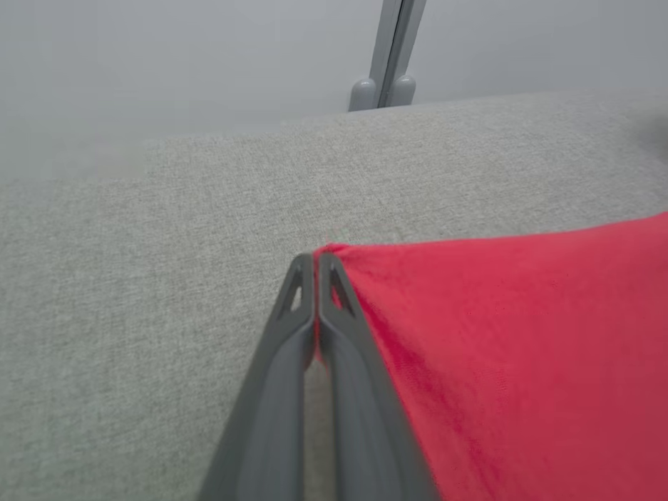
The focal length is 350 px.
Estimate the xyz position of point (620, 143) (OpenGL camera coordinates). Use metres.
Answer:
(0.204, 0.076, -0.245)

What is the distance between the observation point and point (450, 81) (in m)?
0.590

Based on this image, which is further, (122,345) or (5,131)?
(5,131)

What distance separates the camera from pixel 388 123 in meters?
0.249

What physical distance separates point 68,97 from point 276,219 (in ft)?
1.424

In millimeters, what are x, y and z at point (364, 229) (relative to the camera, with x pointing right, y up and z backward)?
(15, 10, -174)

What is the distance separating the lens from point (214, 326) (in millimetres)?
137

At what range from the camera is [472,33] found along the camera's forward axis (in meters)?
0.526

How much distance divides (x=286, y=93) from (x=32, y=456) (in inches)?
19.96

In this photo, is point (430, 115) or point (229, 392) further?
point (430, 115)

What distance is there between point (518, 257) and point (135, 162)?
218mm

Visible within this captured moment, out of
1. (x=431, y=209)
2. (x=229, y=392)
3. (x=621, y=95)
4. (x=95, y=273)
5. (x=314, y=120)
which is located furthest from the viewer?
(x=621, y=95)

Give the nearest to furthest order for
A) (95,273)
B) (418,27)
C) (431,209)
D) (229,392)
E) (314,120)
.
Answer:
(229,392) → (95,273) → (431,209) → (314,120) → (418,27)

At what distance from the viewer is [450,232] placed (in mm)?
175

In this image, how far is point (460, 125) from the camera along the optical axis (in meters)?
0.252

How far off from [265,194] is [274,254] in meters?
0.043

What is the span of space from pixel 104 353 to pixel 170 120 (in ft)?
1.483

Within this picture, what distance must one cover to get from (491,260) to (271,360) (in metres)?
0.126

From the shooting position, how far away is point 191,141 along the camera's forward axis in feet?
0.730

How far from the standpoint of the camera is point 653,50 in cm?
64.0

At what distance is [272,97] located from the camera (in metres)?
0.513

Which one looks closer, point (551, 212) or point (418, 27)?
point (551, 212)

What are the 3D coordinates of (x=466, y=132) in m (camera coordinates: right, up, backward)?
(0.093, 0.083, -0.245)
